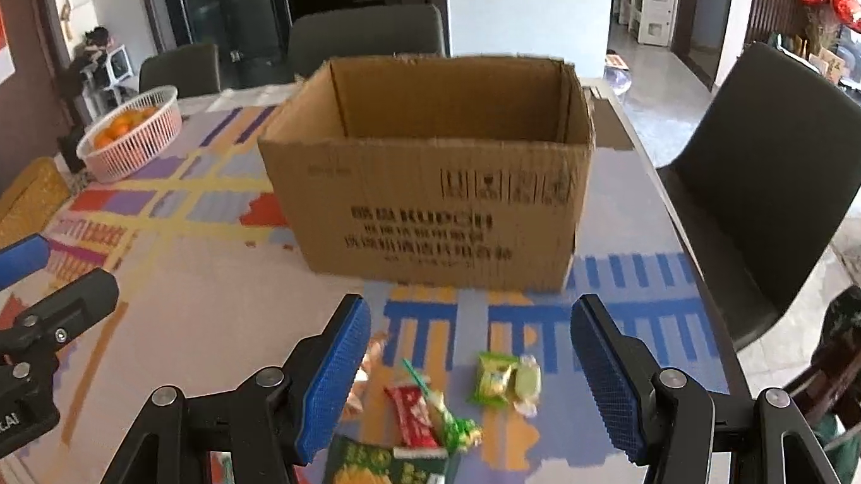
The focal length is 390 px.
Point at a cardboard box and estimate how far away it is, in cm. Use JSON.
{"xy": [407, 170], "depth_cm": 24.5}
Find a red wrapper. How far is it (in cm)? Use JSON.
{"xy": [410, 406], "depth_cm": 23.1}
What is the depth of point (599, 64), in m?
1.398
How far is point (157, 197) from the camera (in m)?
0.449
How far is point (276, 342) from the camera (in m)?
0.286
